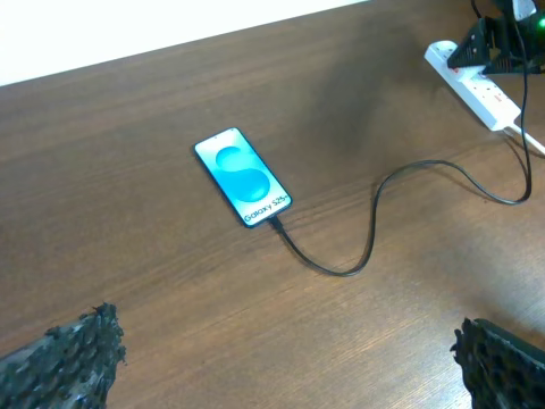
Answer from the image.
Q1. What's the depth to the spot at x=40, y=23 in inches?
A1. Close to 21.5 inches.

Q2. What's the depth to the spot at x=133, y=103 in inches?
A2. Close to 23.4 inches.

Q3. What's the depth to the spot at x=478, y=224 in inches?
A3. Close to 20.6 inches.

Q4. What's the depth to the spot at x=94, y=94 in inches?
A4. Close to 23.5 inches.

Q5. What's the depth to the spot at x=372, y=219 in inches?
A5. Close to 20.3 inches.

